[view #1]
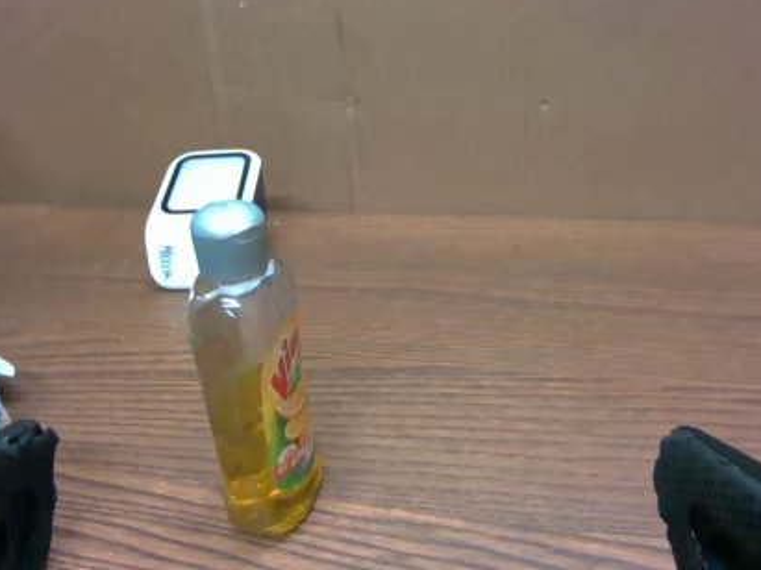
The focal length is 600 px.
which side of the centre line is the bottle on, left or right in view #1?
left

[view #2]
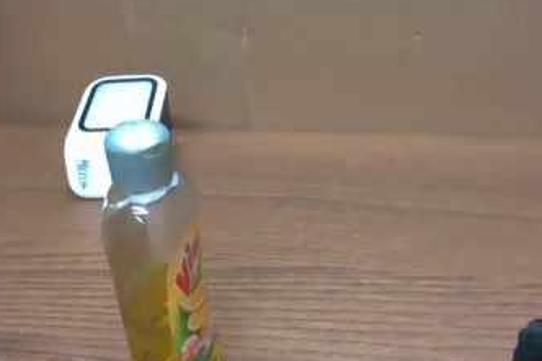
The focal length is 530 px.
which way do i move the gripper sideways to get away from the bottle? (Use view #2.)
right

